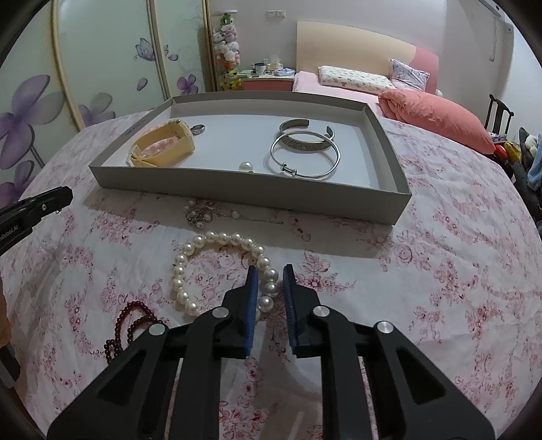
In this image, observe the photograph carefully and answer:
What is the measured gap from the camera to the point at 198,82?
5.124 feet

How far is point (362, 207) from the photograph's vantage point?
14.1 centimetres

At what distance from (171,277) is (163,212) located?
0.211 ft

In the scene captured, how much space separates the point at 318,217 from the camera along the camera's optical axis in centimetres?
15.7

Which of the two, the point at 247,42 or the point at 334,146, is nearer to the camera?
the point at 334,146

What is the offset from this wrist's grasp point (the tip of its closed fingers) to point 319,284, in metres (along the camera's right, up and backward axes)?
(0.029, -0.003, 0.005)

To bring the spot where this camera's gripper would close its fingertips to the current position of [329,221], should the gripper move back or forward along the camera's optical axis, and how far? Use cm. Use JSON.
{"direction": "forward", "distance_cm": 2.5}

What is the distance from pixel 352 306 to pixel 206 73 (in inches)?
89.16

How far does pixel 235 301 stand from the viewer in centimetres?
8.2

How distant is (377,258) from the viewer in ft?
0.43

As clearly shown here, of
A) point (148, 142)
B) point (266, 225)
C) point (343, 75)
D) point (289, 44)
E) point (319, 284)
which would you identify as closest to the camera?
point (319, 284)

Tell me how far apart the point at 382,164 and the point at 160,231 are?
8.42 inches

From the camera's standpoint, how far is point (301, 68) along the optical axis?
1576mm

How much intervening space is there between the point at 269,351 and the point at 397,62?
2.23m

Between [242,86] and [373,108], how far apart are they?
116.8 cm

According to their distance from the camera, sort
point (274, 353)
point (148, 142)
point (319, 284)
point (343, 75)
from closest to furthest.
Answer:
point (274, 353)
point (319, 284)
point (148, 142)
point (343, 75)

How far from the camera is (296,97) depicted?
268mm

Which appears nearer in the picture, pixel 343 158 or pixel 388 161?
pixel 388 161

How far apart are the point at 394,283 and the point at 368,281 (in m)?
0.02

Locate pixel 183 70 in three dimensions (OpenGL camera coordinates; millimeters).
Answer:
(-717, 1238, -1288)

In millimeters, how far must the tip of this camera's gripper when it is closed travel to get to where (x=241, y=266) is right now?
21

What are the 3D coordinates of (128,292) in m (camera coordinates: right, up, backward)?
(-0.102, -0.052, -0.118)

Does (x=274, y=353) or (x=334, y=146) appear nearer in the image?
(x=274, y=353)

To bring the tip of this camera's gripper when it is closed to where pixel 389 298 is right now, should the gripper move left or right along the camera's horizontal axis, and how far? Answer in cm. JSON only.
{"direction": "right", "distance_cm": 7.6}

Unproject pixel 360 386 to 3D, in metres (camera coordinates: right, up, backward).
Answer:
(0.024, -0.044, -0.038)

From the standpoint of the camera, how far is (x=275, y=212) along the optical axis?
161mm

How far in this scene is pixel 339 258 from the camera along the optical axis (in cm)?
13.5
